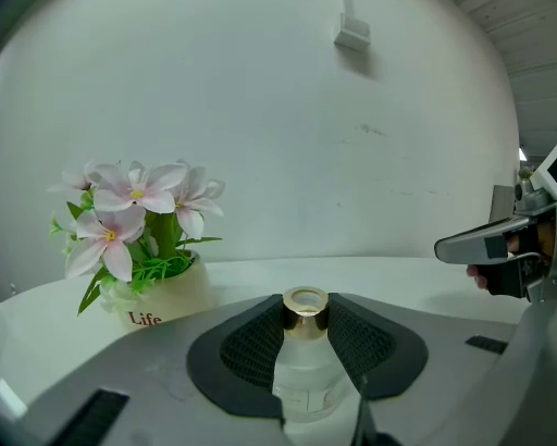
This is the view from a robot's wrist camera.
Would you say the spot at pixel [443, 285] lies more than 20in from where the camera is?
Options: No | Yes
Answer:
No
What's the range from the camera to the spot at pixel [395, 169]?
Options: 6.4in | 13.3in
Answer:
13.3in
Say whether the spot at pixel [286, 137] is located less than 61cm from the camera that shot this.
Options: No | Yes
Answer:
Yes
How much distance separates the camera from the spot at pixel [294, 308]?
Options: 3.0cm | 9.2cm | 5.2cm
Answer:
9.2cm
